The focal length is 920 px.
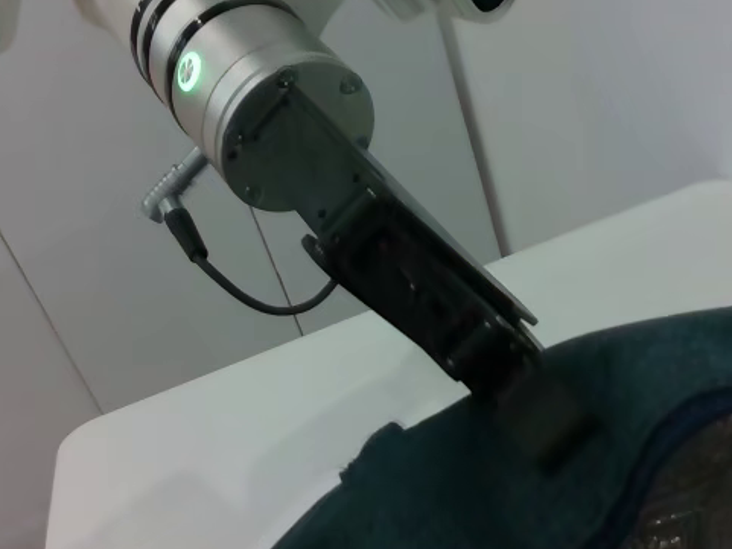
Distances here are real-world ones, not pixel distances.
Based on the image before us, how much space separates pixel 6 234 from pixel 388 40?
60.4 cm

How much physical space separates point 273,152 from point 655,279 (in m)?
0.443

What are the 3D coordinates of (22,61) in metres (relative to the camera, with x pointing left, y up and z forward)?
(0.444, 0.275, 1.218)

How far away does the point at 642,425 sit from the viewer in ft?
0.645

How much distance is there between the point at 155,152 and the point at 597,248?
28.89 inches

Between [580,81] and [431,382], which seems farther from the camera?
[580,81]

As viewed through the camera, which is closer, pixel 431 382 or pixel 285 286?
pixel 431 382

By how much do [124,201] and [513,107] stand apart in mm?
571

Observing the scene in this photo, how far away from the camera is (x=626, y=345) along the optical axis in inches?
8.41

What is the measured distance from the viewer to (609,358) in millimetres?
214

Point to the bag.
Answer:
(467, 537)

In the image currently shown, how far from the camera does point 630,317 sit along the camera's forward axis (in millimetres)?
650

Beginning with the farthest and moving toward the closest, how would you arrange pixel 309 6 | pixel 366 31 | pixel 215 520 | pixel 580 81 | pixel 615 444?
pixel 366 31 > pixel 580 81 > pixel 215 520 > pixel 309 6 > pixel 615 444

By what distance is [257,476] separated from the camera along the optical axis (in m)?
0.611

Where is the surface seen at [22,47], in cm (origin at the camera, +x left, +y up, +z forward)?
(44.0, 29.0, 121.0)

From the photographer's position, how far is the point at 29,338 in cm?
140.8

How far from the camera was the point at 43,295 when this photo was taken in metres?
1.381

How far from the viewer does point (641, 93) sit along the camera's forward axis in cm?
76.6
